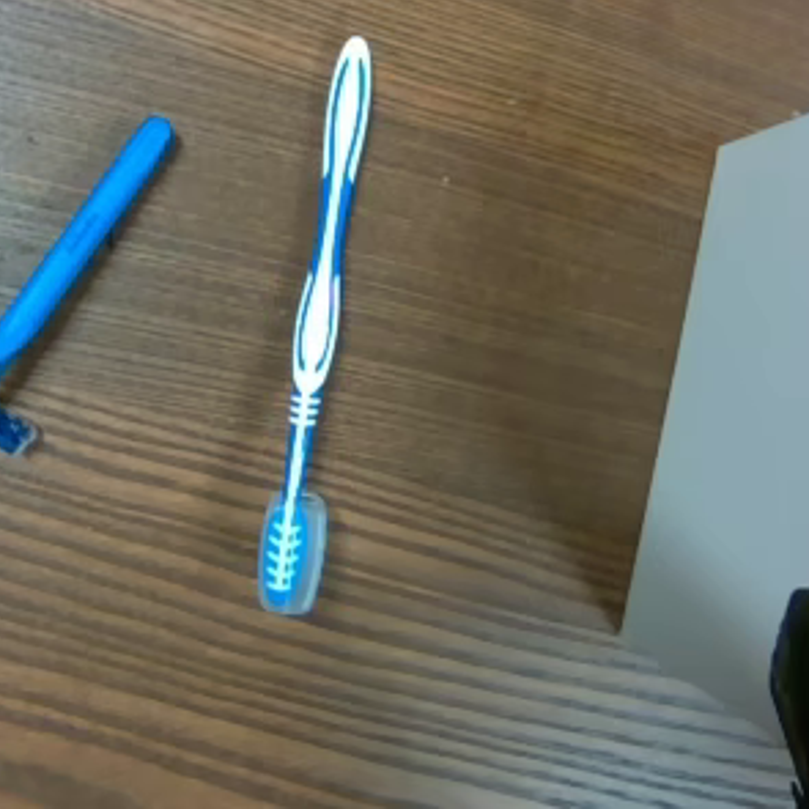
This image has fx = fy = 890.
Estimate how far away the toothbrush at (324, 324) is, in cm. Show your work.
Real size: about 18.5 cm
Endpoints: (283, 614), (364, 43)
Size in the image = sqrt((364 - 283)^2 + (614 - 43)^2) = 577 px
Depth = focal length * real size / size in the image = 890 * 18.5 / 577 = 28.5 cm
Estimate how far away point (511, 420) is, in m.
0.31
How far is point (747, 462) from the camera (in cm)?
26.9
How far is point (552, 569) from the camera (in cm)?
31.0
